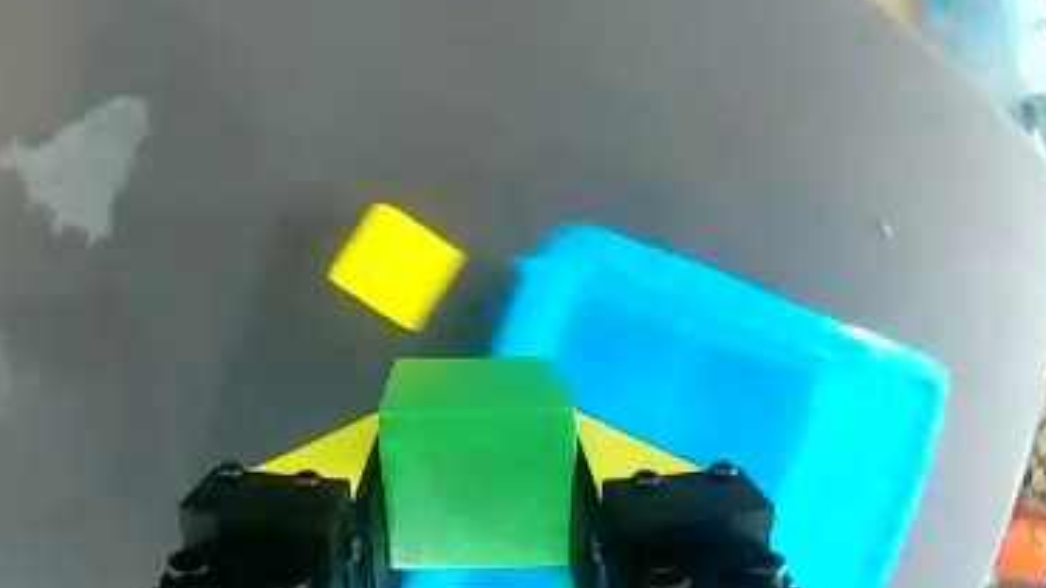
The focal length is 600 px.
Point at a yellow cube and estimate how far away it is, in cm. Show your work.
Position in the image: (397, 267)
Edges: (351, 236), (443, 296)
Apparent size = √((443 − 351)² + (296 − 236)²) = 110 px
Real size ≈ 3.4 cm
Distance = focal length × real size / apparent size = 600 × 3.4 / 110 = 18.5 cm
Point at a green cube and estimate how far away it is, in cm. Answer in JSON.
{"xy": [476, 431], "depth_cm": 9.4}
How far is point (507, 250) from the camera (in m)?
0.219
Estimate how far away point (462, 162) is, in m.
0.221
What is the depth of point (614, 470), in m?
0.089
